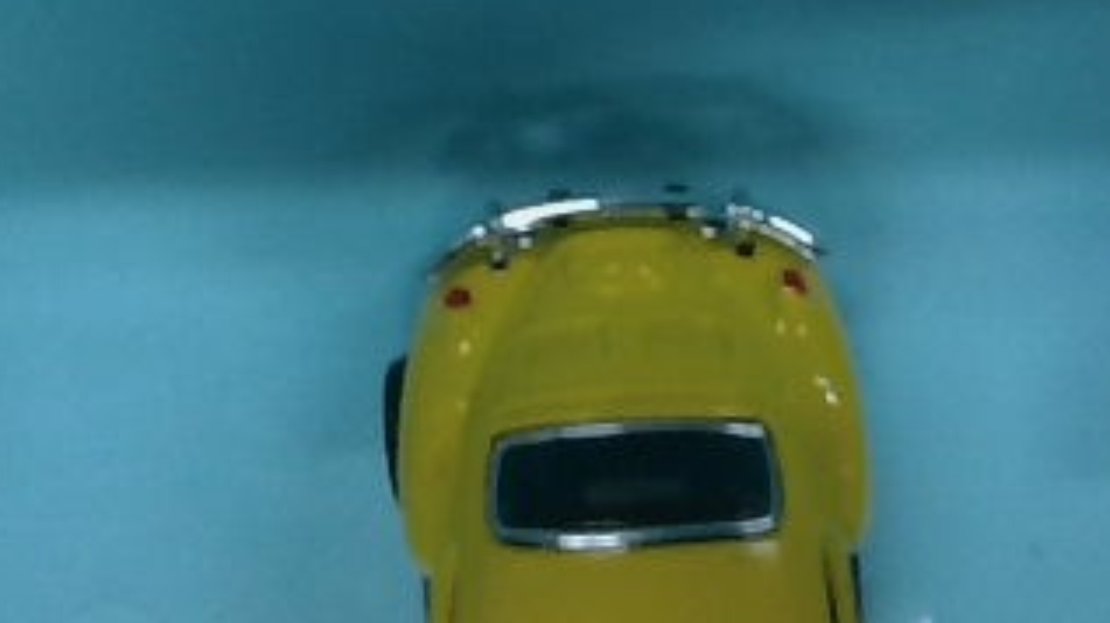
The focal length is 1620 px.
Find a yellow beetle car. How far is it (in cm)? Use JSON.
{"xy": [621, 404], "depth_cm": 14.5}
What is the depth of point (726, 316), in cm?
14.9
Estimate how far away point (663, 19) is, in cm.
17.1
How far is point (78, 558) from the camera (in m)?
0.180
